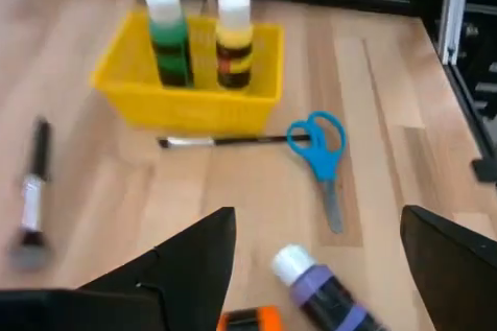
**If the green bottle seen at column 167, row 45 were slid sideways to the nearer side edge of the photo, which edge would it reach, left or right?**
left

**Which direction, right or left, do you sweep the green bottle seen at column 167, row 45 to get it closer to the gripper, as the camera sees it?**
right

